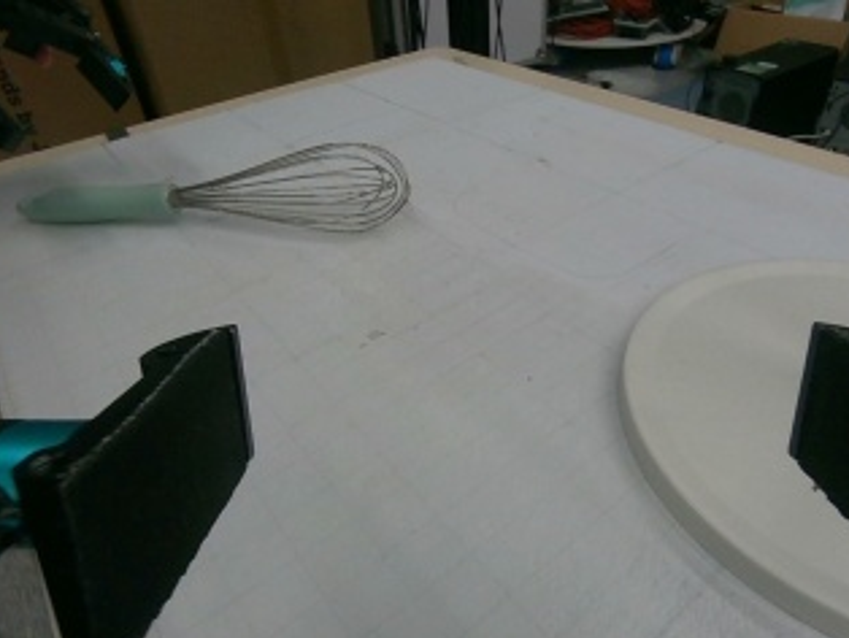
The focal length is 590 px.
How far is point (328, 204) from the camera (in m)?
0.422
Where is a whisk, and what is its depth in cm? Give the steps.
Position in the image: (290, 190)
Edges: (58, 187), (409, 187)
Span in pixels = 409 - 58 = 351 px
Physical span ~ 25.1 cm
Distance = focal length * physical span / span in pixels = 590 * 25.1 / 351 = 42.2 cm
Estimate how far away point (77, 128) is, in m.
1.666
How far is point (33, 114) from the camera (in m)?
1.587
